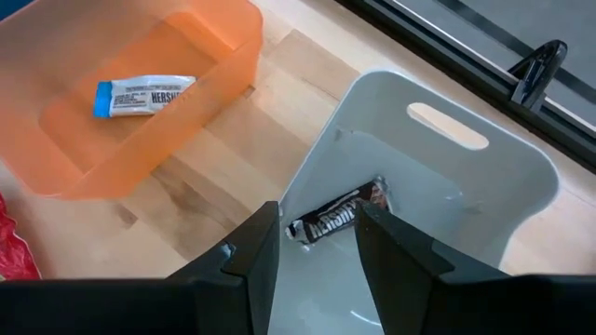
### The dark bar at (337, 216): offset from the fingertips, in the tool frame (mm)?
Right by 19 mm, down by 59 mm, forward by 102 mm.

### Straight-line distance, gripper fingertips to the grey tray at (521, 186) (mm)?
About 157 mm.

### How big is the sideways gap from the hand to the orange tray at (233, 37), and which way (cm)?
Left by 6.8 cm.

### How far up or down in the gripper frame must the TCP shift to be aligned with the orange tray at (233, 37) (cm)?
Up by 6.8 cm.

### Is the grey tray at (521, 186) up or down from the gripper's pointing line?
Down.

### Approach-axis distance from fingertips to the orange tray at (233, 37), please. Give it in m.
About 0.198 m.

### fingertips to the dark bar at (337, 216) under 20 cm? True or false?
True.

